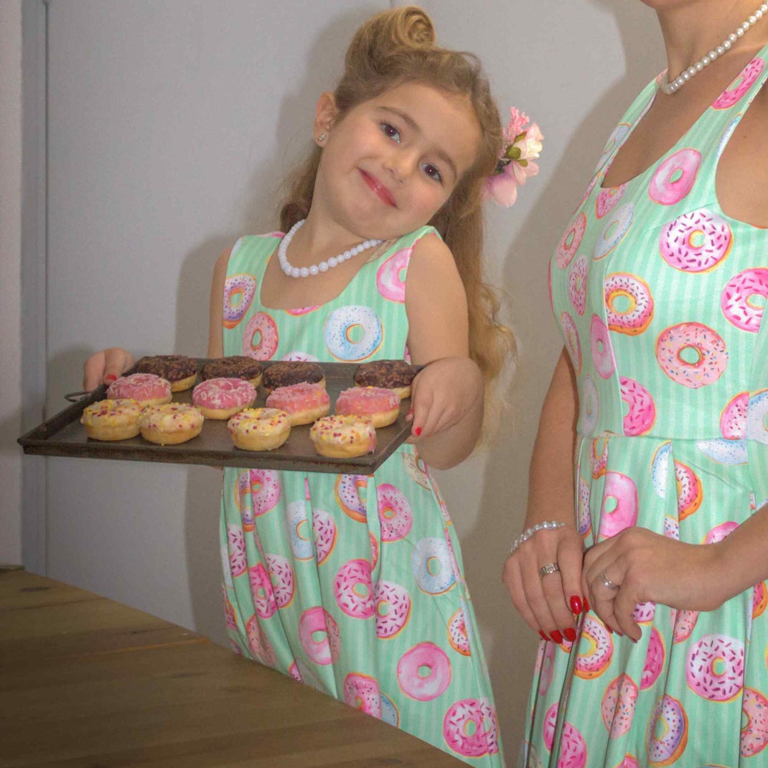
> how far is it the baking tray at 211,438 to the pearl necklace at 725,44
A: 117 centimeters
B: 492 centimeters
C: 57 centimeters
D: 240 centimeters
C
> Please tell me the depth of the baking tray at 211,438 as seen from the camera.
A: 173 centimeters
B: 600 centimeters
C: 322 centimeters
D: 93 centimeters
A
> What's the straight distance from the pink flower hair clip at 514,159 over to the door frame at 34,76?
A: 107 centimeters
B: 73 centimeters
A
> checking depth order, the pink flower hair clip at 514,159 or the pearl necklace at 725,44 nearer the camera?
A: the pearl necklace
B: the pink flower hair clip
A
